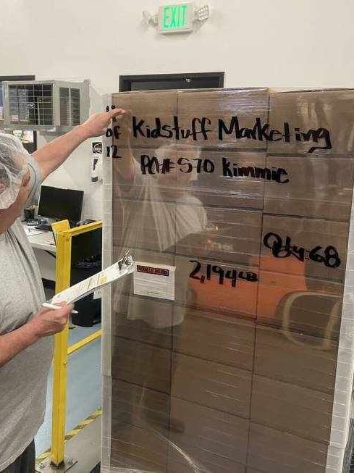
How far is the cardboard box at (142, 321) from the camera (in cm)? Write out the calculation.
Edges: (112, 304), (179, 321)
Actual size ≈ 24.9 cm
Apparent size = √((179 − 112)² + (321 − 304)²) = 69 px
Focal length ≈ 460 px
Distance = focal length × actual size ÷ apparent size = 460 × 24.9 ÷ 69 = 166.0 cm
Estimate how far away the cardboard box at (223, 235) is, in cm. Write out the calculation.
Edges: (176, 244), (259, 247)
Actual size ≈ 26.4 cm
Apparent size = √((259 − 176)² + (247 − 244)²) = 83 px
Distance = focal length × actual size ÷ apparent size = 460 × 26.4 ÷ 83 = 146.3 cm
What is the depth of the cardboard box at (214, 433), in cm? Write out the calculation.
Edges: (172, 417), (247, 440)
Actual size ≈ 27.7 cm
Apparent size = √((247 − 172)² + (440 − 417)²) = 78 px
Distance = focal length × actual size ÷ apparent size = 460 × 27.7 ÷ 78 = 163.4 cm
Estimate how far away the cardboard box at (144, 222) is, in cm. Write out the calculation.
Edges: (113, 228), (185, 228)
Actual size ≈ 25.0 cm
Apparent size = 185 − 113 = 72 px
Distance = focal length × actual size ÷ apparent size = 460 × 25.0 ÷ 72 = 159.7 cm
